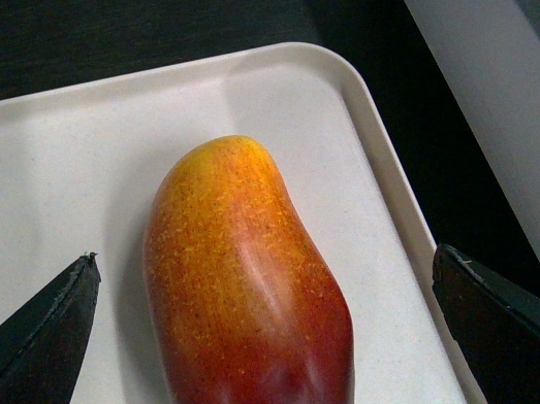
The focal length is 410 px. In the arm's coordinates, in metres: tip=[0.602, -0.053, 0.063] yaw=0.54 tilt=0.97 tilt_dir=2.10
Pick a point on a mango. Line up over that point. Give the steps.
Mango: at (247, 291)
Where the gripper would land: (257, 273)
Offset right in the image: about -0.003 m
Offset up in the image: about -0.005 m
Image right, in the arm's axes = (cos(yaw), sin(yaw)) = (cos(0.54), sin(0.54)) = (0.858, 0.514)
Image up, in the arm's axes = (-sin(yaw), cos(yaw)) = (-0.514, 0.858)
Move = offset right * image right + offset up * image up = -0.003 * (0.858, 0.514) + (-0.005) * (-0.514, 0.858) = (0.000, -0.006) m
Target = tip + move = (0.602, -0.053) + (0.000, -0.006) = (0.602, -0.059) m
Distance to move = sqrt(0.000^2 + (-0.006)^2) = 0.006 m
Lined up to begin with (within 0.02 m)? 0.006 < 0.02, so yes
